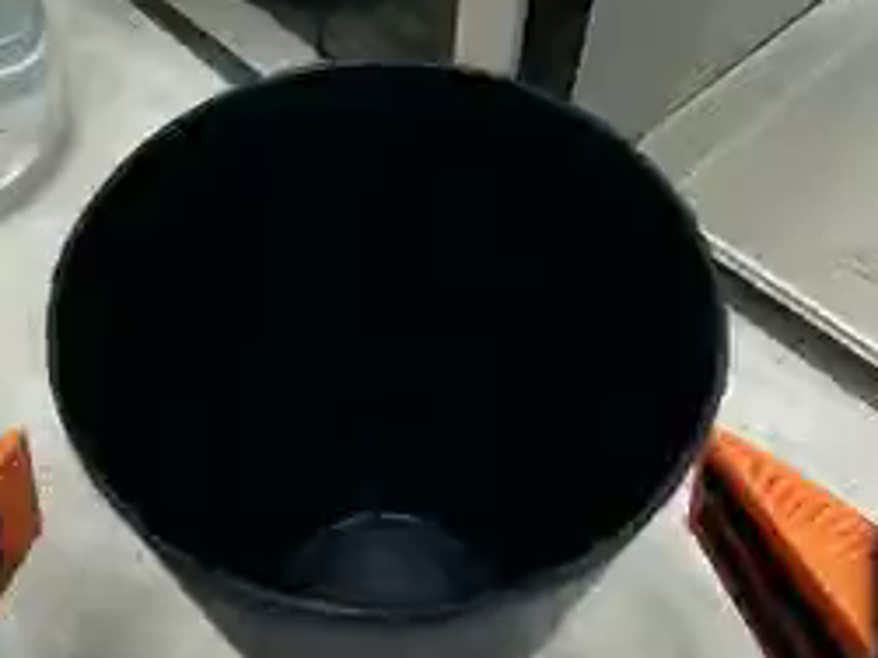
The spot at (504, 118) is 16.0 cm above the countertop.
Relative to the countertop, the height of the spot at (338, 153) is 15.0 cm.
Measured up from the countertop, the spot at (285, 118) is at 16.0 cm.
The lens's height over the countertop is 25.6 cm.
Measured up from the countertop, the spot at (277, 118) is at 16.0 cm.
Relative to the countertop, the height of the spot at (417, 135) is 15.3 cm.
